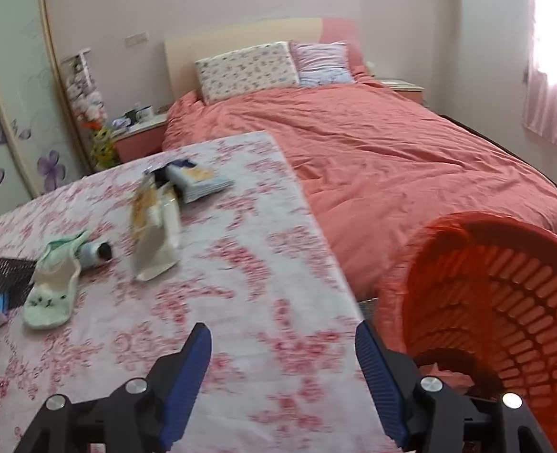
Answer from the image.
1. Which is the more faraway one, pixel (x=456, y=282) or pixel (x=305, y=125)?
pixel (x=305, y=125)
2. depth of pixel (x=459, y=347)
roughly 0.338 m
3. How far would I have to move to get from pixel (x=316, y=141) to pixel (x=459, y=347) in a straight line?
roughly 0.930 m
